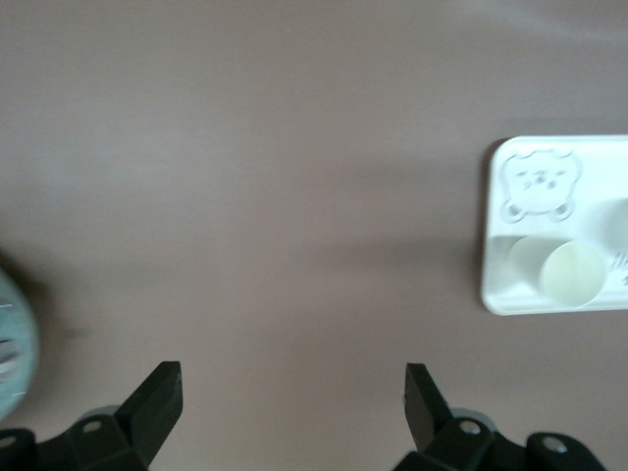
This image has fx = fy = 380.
Operator: How far does the camera sit from pixel (447,304)? Round it.
Robot: ~49 centimetres.
Operator: Would you say pixel (34,438) sits under 6.2 centimetres away from the camera?
Robot: Nope.
Operator: Find the depth of pixel (604,183). Round it.
Robot: ~47 centimetres.
Operator: What's the z-distance of pixel (108,201) from the camera? Round it.
Robot: ~43 centimetres.
Operator: Could you estimate how far pixel (463,78) is from the camera? Round it.
Robot: ~44 centimetres.
Operator: Is the separation between pixel (527,124) and the camera under 80 centimetres?
Robot: Yep.
